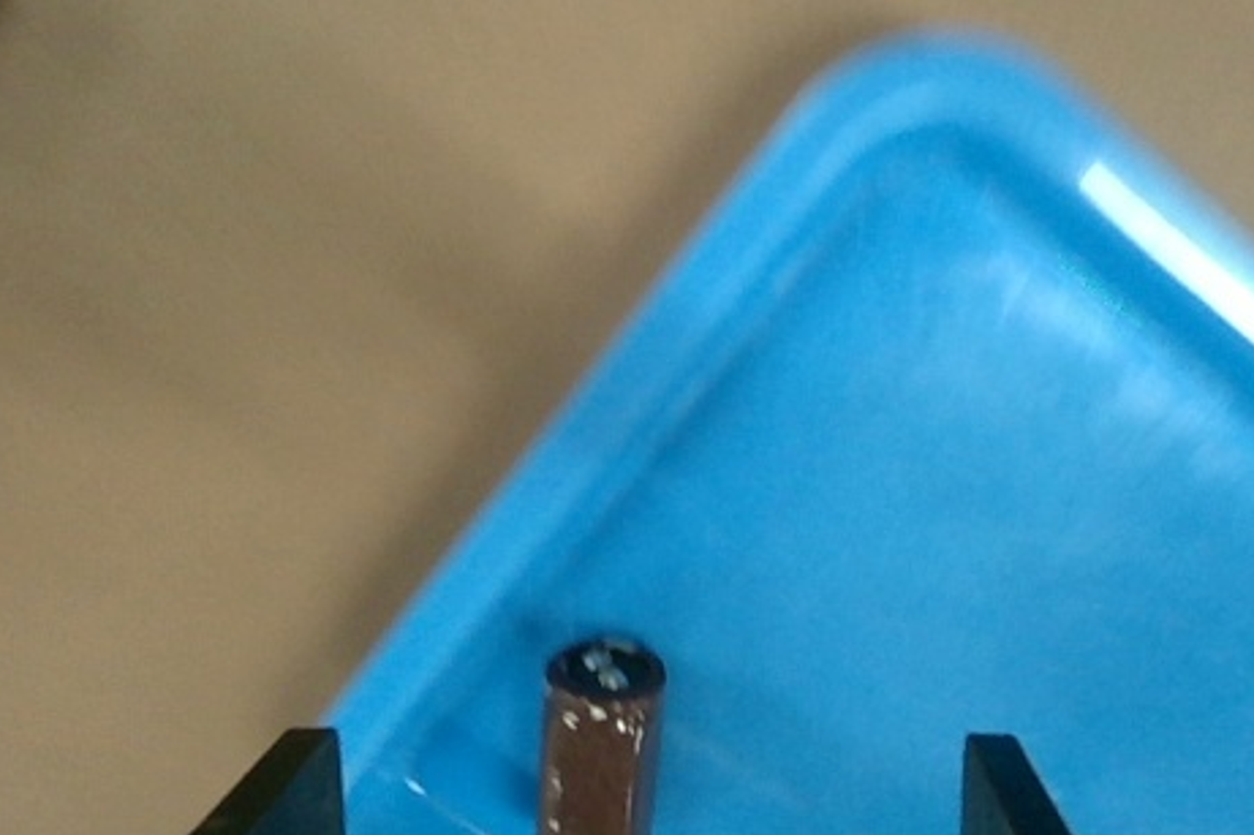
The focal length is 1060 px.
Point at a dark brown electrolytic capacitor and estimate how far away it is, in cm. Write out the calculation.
Location: (605, 681)
Edges: (543, 768), (654, 776)
Span in pixels = sqrt((654 - 543)^2 + (776 - 768)^2) = 111 px
True span ≈ 2.6 cm
Distance from the camera = focal length * true span / span in pixels = 1060 * 2.6 / 111 = 24.8 cm
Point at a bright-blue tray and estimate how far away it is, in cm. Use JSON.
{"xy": [972, 436], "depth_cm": 25.6}
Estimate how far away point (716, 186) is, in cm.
24.3
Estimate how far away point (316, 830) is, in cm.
14.2
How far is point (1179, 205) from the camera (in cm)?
21.2
